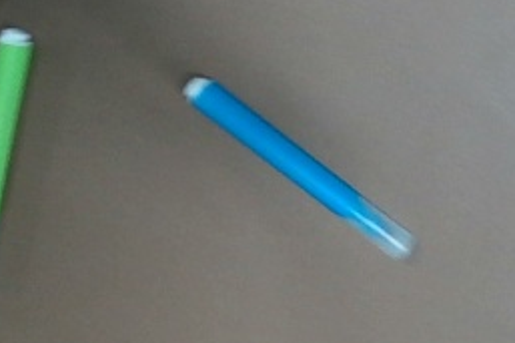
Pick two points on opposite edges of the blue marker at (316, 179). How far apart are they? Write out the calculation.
Physical span ≈ 13.7 cm
Edges: (188, 81), (409, 251)
Span in pixels = √((409 − 188)² + (251 − 81)²) = 279 px
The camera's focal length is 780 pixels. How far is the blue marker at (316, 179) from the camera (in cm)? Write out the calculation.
Distance from the camera = focal length × physical span ÷ span in pixels = 780 × 13.7 ÷ 279 = 38.3 cm
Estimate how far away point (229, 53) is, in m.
0.38
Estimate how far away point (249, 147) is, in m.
0.38
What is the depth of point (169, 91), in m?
0.38
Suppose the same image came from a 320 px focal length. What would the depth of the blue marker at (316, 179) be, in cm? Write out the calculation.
Distance from the camera = focal length × physical span ÷ span in pixels = 320 × 13.7 ÷ 279 = 15.7 cm
